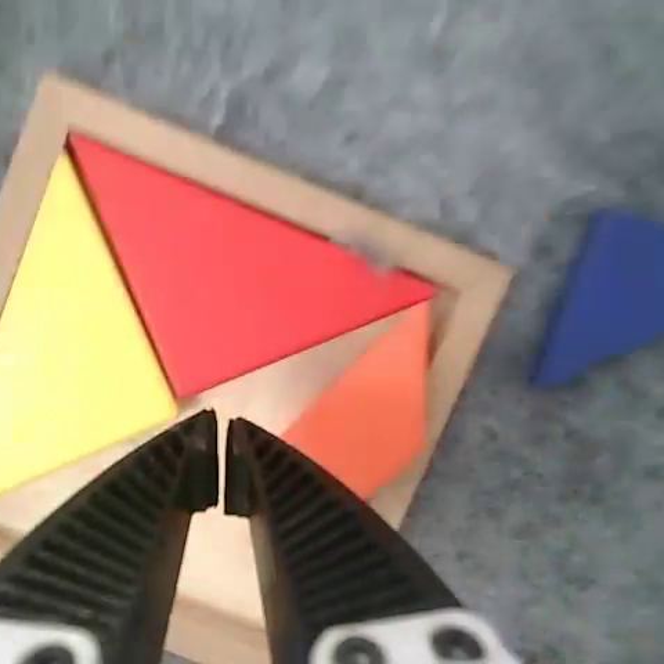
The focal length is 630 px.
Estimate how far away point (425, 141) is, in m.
0.155
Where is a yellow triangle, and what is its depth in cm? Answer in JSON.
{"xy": [57, 364], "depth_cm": 15.8}
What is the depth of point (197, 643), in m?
0.165
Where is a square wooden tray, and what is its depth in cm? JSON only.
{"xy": [475, 296], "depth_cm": 15.2}
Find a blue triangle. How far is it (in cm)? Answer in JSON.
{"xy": [623, 288], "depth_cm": 15.1}
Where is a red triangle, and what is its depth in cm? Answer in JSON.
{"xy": [216, 267], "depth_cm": 15.4}
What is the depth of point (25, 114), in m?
0.158
